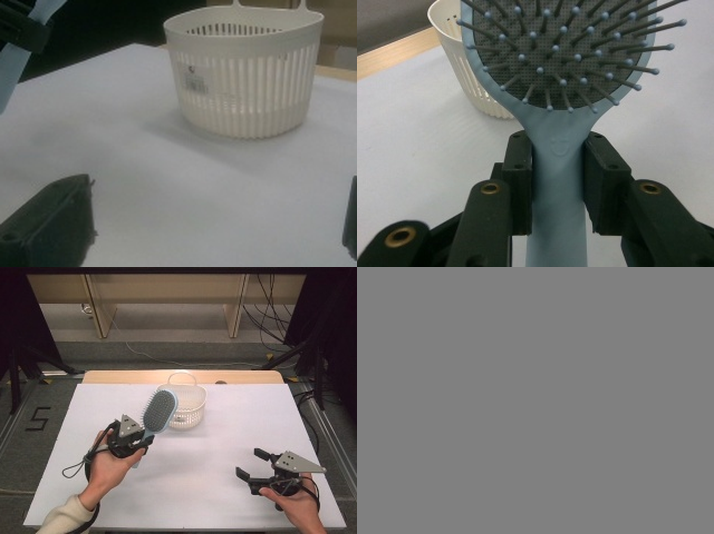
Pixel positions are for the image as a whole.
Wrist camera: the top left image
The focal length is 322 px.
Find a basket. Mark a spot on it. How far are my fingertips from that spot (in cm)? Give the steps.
Where the fingertips would meet: pixel (213, 188), depth ≈ 11.2 cm
Basket: pixel (245, 65), depth ≈ 27.7 cm
Forward = object depth − fingertip depth = 27.7 − 11.2 = 16.5 cm
Right of the fingertips ≈ 4.1 cm
Down from the fingertips ≈ -9.6 cm
Total distance = √(forward² + right² + down²) = √(16.5² + 4.1² + (-9.6)²) = 19.5 cm
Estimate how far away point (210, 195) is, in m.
0.260
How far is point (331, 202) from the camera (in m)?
0.241
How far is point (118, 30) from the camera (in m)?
0.748
